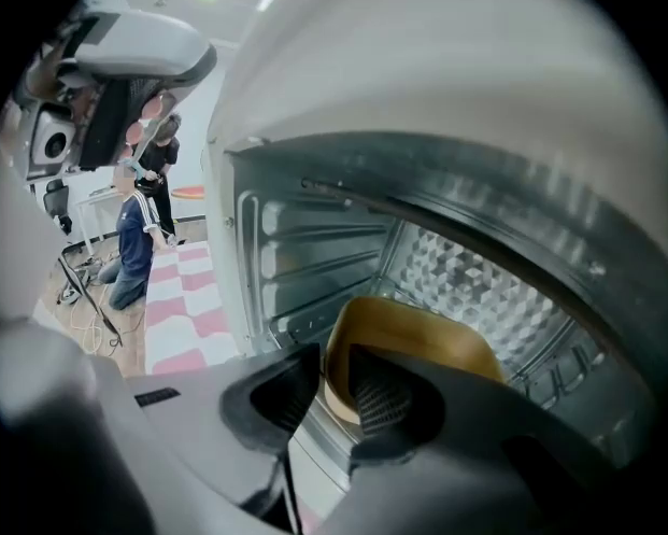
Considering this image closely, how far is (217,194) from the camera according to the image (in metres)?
0.085

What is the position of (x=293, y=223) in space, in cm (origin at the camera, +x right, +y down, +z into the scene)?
(-3.5, -3.7, 13.3)

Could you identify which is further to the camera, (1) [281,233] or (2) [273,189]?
(1) [281,233]

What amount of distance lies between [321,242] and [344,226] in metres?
0.036

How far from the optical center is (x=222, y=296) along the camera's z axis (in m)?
0.129

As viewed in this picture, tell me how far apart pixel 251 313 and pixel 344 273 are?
0.430 feet

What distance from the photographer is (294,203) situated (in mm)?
125

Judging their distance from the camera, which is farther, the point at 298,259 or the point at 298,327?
the point at 298,327

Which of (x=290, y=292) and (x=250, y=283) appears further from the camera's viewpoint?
(x=290, y=292)

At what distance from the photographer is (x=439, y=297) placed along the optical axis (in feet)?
0.736

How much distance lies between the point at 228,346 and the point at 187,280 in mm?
207

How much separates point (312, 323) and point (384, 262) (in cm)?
16.2

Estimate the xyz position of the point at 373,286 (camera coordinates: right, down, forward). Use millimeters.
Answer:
(73, 36, 291)

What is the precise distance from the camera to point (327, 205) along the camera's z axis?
150mm

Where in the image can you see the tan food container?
(423, 340)

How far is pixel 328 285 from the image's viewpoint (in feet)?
0.697

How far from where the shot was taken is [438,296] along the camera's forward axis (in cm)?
22.5

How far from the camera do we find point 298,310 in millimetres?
187

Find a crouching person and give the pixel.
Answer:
(133,254)
